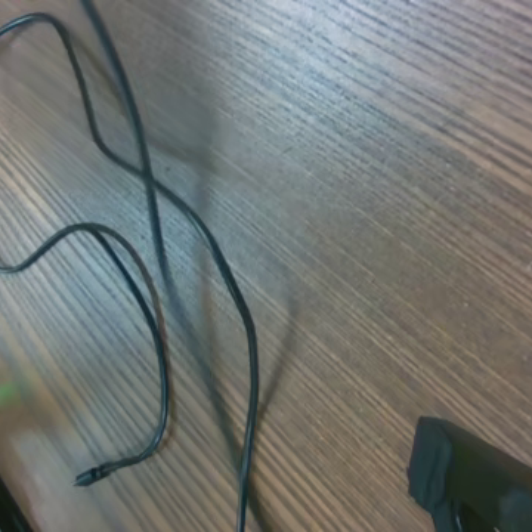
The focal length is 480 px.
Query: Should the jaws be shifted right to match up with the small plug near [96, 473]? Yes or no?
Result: no
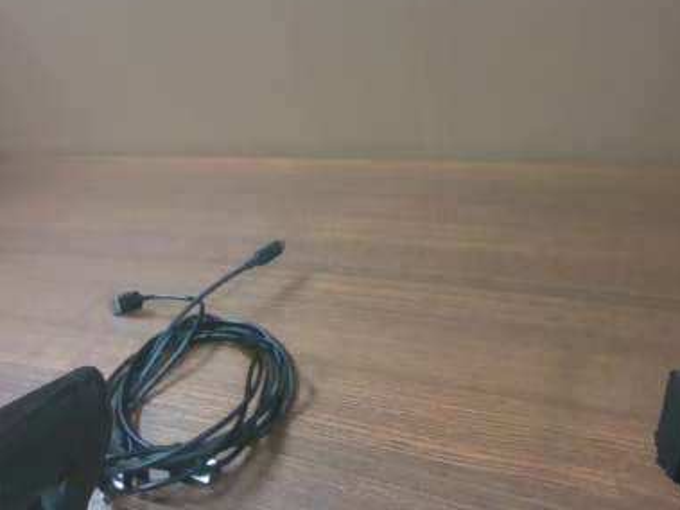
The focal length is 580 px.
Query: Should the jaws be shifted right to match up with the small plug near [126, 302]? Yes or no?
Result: no
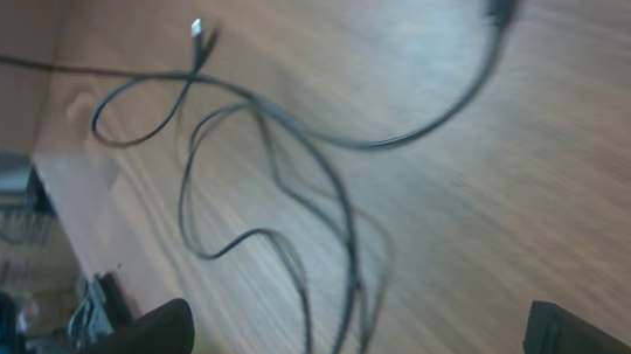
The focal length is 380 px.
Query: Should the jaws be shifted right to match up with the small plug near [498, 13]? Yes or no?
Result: yes
